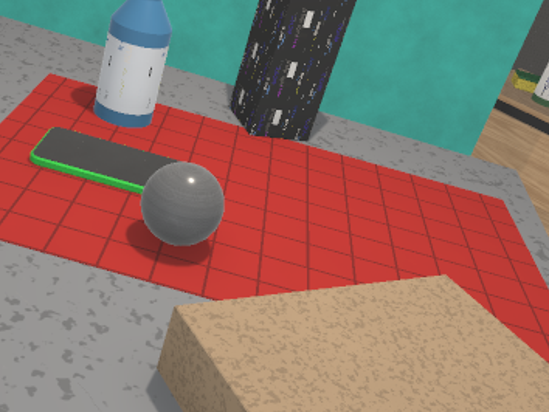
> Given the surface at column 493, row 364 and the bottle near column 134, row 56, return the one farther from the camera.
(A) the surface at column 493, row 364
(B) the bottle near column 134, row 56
B
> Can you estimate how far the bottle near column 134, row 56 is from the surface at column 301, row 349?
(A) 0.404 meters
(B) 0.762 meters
A
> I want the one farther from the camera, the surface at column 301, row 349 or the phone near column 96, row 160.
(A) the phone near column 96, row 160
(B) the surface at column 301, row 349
A
